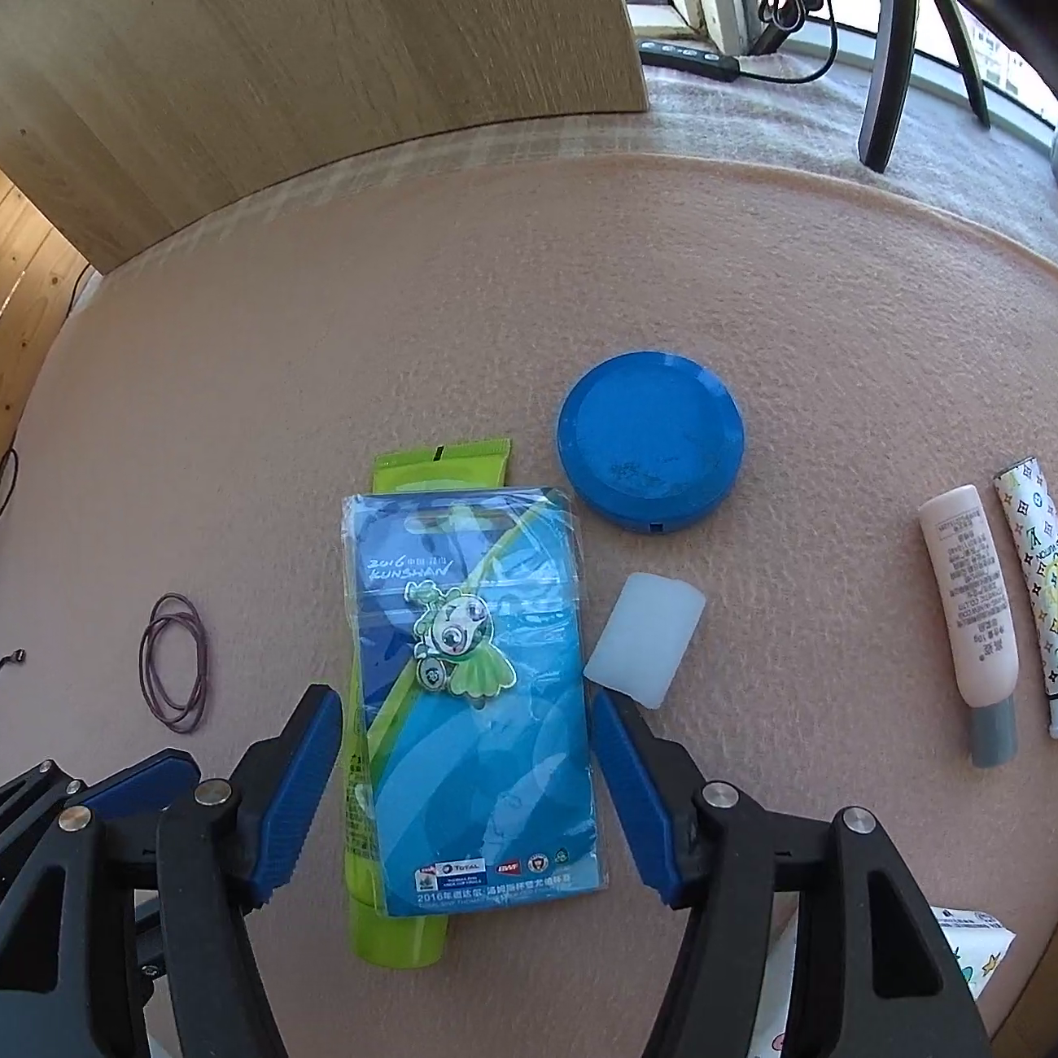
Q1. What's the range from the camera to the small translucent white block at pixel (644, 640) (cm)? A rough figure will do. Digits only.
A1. 11

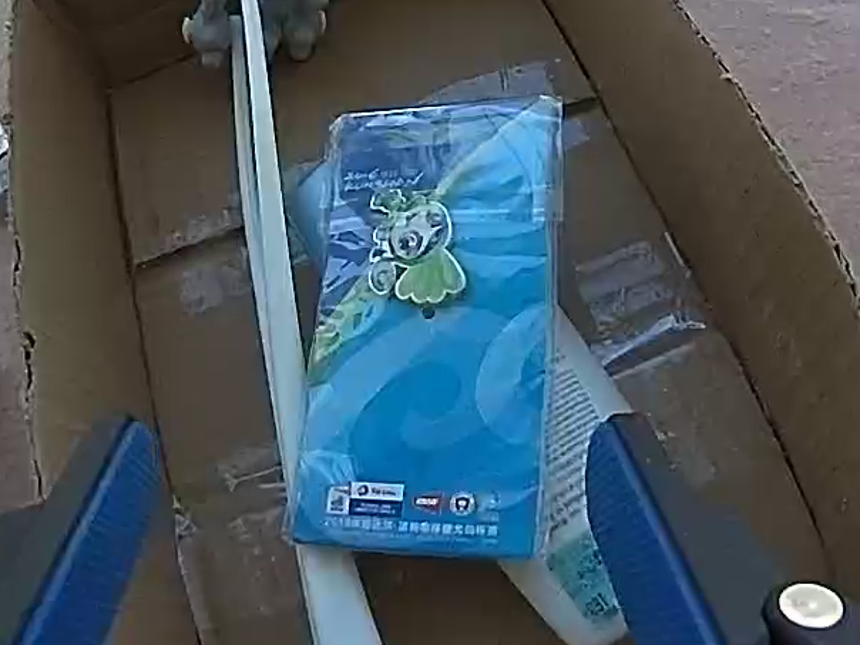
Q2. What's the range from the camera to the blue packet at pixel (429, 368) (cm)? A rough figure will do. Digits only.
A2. 19

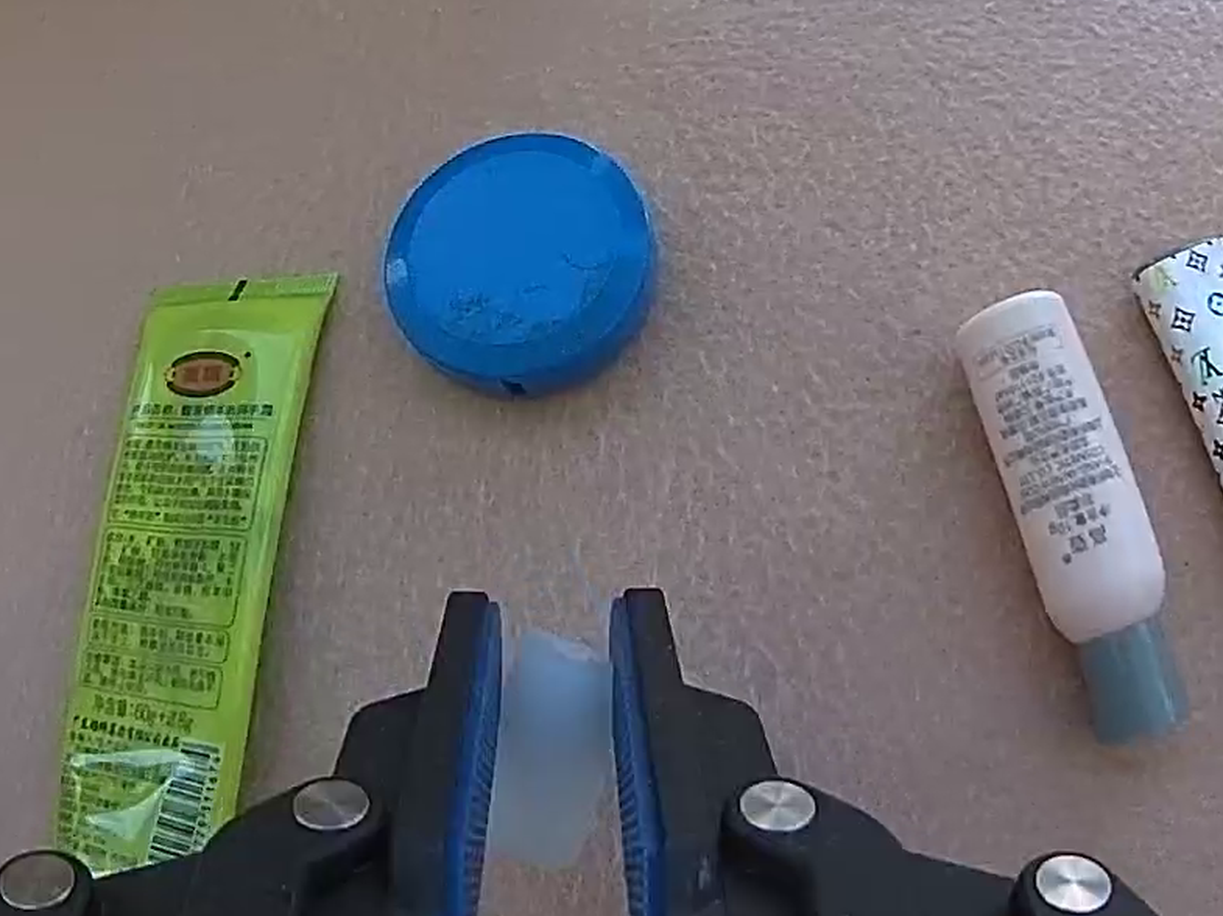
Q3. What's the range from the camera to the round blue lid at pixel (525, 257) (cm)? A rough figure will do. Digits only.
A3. 17

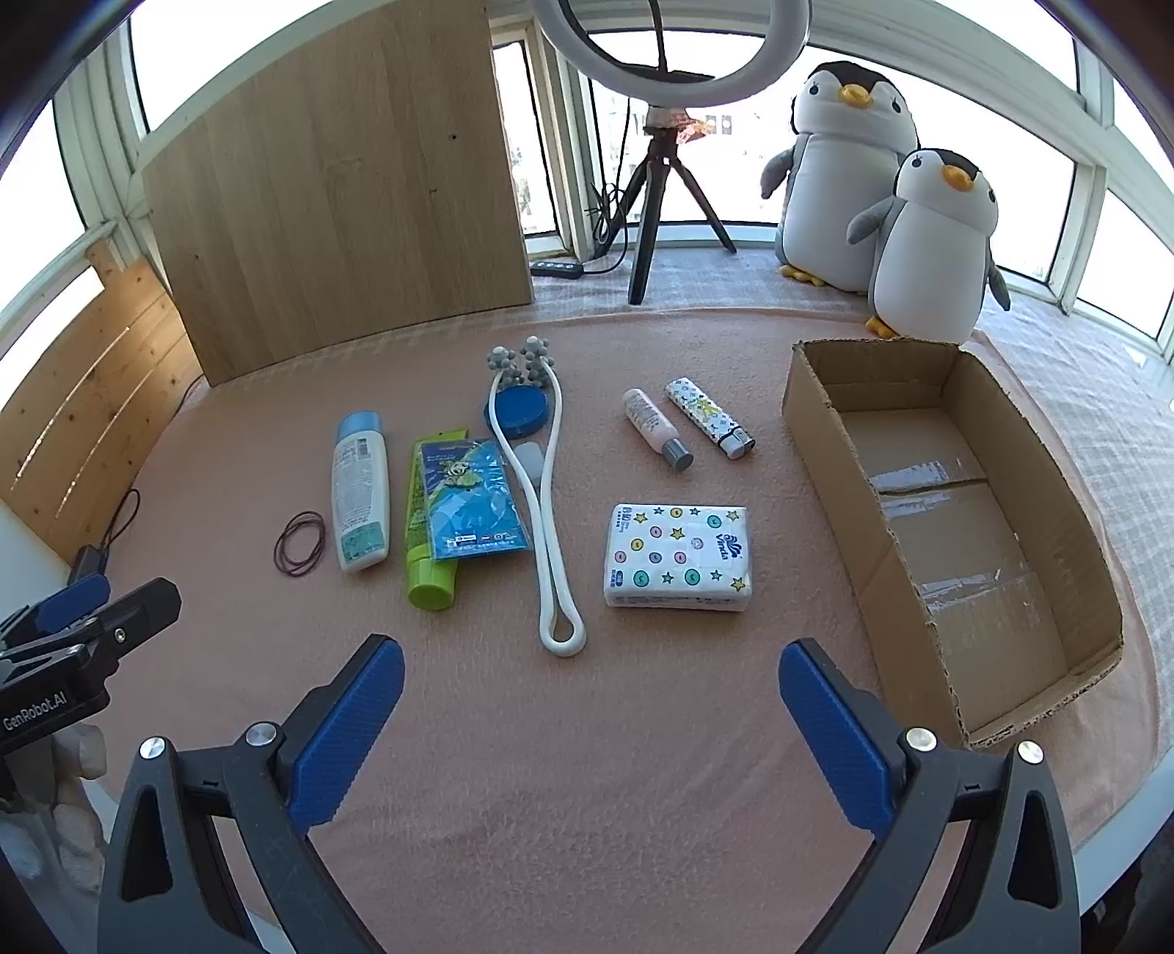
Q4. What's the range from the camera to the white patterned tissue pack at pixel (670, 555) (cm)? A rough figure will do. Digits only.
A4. 23

